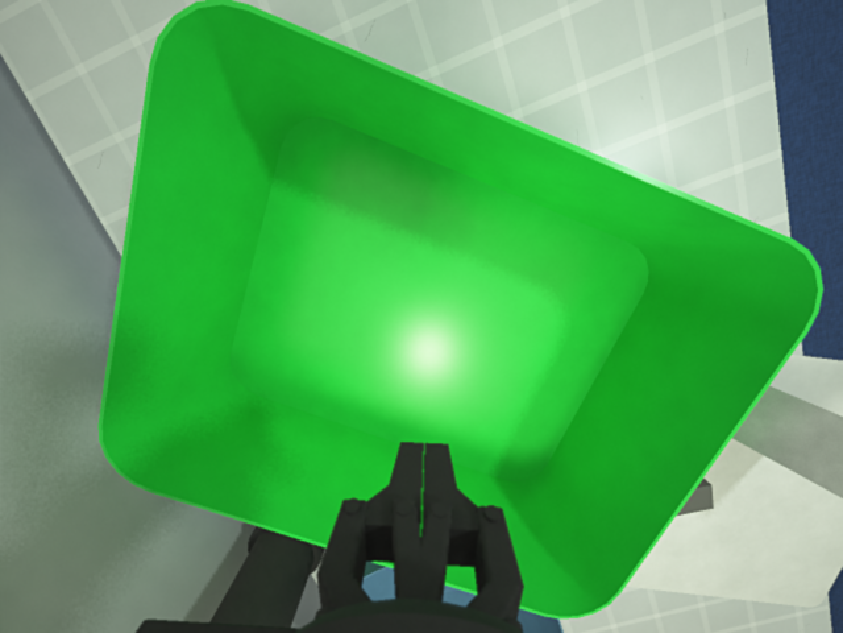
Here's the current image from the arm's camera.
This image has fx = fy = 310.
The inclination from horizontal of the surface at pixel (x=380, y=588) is 41°.
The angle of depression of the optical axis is 76°.
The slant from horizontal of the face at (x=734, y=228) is 90°.
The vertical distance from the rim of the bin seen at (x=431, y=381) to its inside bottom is 13 centimetres.
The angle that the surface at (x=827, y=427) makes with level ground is 52°.
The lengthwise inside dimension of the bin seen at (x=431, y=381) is 37 centimetres.
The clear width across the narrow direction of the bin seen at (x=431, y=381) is 29 centimetres.
